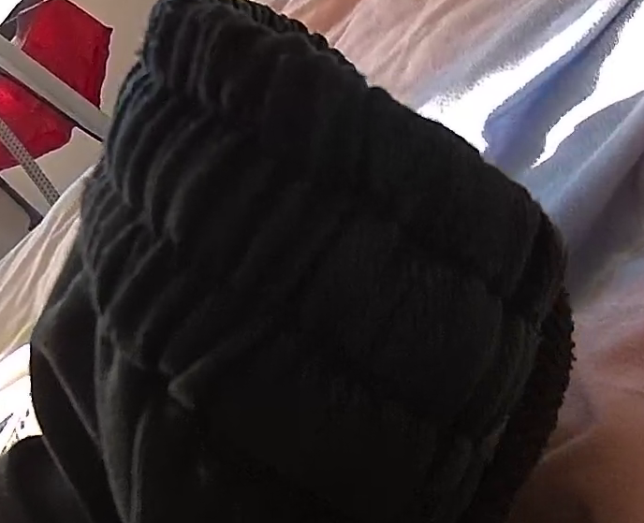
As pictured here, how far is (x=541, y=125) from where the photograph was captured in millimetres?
246

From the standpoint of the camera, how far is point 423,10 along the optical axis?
15.93 inches

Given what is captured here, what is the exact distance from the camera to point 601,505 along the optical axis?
0.461 feet

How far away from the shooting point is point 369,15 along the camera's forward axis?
17.85 inches

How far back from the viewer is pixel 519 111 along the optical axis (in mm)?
258

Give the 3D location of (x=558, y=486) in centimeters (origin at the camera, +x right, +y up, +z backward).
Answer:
(5.6, -5.0, -15.0)

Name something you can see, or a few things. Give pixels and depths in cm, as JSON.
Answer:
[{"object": "red garment", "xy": [70, 44], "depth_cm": 126.6}]

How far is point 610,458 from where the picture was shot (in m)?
0.15

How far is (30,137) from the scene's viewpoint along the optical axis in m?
1.29

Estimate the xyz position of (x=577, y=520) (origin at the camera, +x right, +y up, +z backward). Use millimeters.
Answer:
(59, -57, -143)

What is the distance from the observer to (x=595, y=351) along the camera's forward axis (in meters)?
0.17
